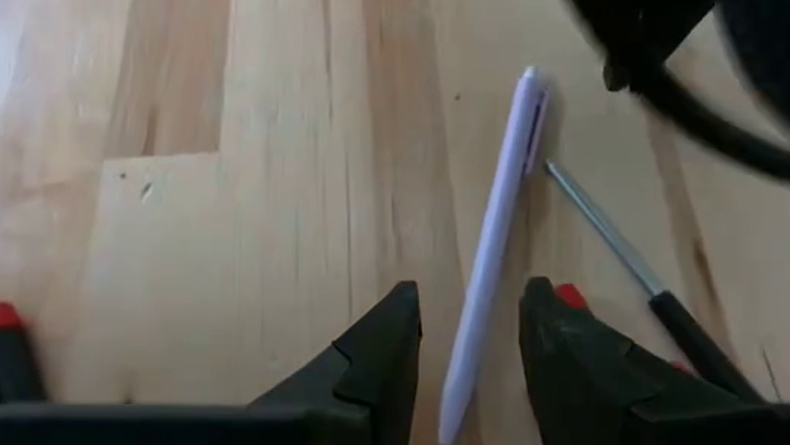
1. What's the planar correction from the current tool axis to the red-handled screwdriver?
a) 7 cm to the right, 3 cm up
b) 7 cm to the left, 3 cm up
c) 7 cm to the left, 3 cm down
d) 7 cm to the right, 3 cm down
d) 7 cm to the right, 3 cm down
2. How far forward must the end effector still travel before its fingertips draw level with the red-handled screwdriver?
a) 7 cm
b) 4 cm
b) 4 cm
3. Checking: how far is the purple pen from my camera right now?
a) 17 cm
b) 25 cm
a) 17 cm
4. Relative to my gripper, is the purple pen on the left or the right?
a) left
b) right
b) right
